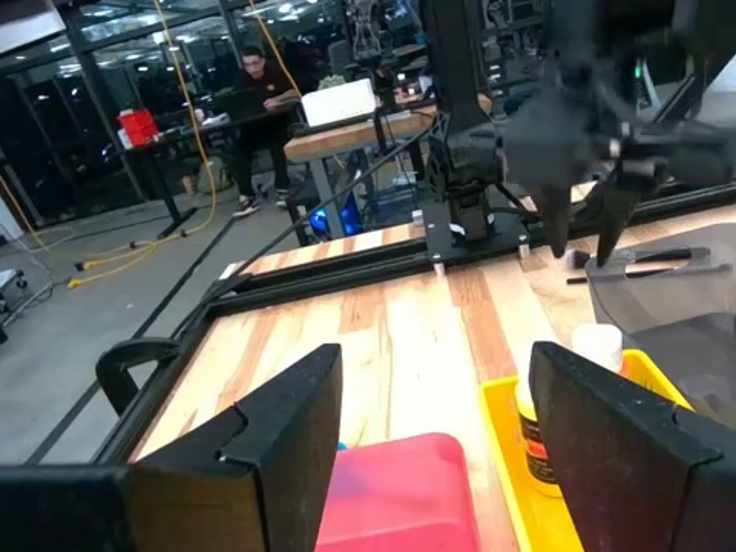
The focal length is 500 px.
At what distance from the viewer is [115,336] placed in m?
2.902

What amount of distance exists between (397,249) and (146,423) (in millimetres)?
370

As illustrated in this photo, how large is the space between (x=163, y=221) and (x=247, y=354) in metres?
4.538

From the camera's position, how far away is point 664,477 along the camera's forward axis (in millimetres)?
60

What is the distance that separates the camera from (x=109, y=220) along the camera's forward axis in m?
5.216

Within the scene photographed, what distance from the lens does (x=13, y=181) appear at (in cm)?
491.8

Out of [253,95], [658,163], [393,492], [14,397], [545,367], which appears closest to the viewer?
[545,367]

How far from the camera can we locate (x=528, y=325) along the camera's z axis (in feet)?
1.559

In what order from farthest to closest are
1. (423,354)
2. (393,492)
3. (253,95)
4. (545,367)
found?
(253,95), (423,354), (393,492), (545,367)

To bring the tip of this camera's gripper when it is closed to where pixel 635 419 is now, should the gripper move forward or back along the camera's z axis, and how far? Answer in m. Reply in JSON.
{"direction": "back", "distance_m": 0.041}

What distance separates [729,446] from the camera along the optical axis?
0.059 metres

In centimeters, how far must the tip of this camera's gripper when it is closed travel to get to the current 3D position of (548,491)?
24.1

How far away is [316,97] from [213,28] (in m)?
2.880

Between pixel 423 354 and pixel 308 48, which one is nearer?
pixel 423 354

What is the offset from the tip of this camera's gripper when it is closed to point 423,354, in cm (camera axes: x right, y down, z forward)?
(3.8, 5.7, 37.3)

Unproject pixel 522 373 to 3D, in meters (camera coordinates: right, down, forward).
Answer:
(0.133, 0.084, 0.419)

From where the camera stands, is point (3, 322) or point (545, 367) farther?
point (3, 322)

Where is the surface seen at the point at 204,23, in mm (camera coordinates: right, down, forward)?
(-1363, -2117, 4251)

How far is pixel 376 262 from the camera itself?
670 mm

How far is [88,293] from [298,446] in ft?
13.542

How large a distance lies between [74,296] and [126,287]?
0.440 metres

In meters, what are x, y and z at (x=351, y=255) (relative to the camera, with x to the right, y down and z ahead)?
(-0.021, -0.029, 0.714)

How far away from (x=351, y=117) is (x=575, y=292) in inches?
62.57

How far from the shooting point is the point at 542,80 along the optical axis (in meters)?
0.328

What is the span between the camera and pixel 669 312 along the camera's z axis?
0.416 metres

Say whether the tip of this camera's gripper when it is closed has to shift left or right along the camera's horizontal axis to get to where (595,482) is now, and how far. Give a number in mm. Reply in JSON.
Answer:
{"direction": "right", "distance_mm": 20}

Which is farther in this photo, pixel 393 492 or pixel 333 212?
pixel 333 212
